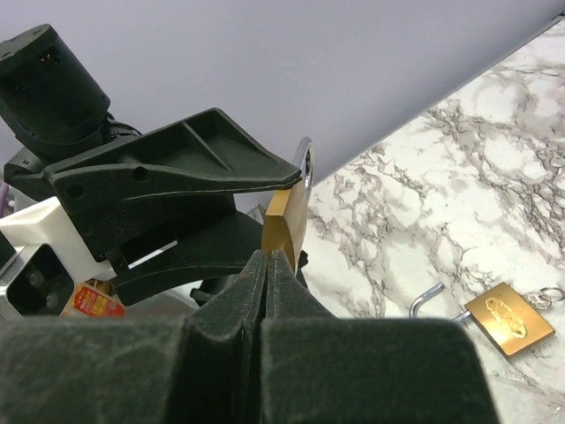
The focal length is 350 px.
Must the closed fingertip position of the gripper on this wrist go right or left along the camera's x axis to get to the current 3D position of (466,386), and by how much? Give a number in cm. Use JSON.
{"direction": "right", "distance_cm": 2.2}

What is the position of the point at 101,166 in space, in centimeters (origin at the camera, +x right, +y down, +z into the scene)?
(-9.3, -2.4, 17.4)

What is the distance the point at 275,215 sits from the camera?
0.526 ft

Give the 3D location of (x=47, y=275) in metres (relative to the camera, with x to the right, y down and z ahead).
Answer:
(-0.135, 0.035, 0.195)

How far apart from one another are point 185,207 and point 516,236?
1.291ft

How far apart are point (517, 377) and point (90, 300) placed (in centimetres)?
71.2

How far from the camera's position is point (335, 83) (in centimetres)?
63.8

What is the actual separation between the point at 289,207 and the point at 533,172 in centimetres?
44.1

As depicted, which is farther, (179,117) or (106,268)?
(179,117)

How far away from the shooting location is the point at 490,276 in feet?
1.32

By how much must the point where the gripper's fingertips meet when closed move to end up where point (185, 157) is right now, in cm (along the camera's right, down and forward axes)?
(-5.1, -5.2, 5.0)

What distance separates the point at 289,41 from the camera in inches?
22.75

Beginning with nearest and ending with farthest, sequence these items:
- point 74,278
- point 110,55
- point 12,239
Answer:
point 12,239
point 74,278
point 110,55

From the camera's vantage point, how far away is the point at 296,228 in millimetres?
176

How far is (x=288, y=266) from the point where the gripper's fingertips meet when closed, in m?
0.03

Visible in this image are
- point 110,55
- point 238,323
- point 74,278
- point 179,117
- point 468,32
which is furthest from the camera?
point 468,32

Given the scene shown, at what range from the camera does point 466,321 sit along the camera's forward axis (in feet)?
1.27

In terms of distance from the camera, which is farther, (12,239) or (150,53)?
(150,53)

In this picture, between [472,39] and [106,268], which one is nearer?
[106,268]

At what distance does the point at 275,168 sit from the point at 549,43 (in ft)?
2.22

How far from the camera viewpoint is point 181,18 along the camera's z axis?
522 millimetres

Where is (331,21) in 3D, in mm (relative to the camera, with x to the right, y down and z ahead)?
(78, -322, 576)

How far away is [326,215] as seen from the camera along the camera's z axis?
2.042 ft

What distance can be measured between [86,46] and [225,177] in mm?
489

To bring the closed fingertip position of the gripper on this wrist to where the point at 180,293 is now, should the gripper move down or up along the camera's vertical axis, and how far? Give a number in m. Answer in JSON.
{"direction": "down", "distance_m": 0.082}

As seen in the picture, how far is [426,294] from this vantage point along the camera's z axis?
0.43 m

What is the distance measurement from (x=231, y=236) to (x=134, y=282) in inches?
2.64
